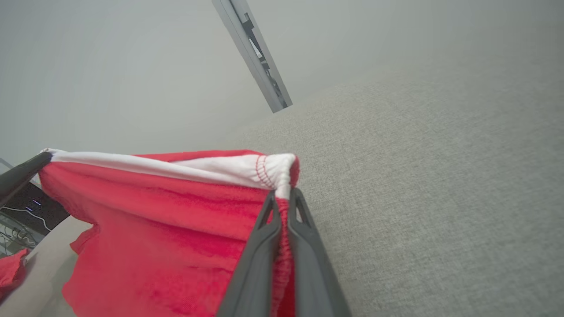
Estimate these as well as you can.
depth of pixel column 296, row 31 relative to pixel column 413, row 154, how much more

~374 mm

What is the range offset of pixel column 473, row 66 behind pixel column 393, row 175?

~58 mm

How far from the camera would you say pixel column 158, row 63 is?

~573 mm

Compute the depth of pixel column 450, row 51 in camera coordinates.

~261 mm

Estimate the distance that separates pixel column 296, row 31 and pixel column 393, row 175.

~527 mm

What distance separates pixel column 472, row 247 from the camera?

~109 mm

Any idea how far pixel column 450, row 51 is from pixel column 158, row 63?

~640 mm

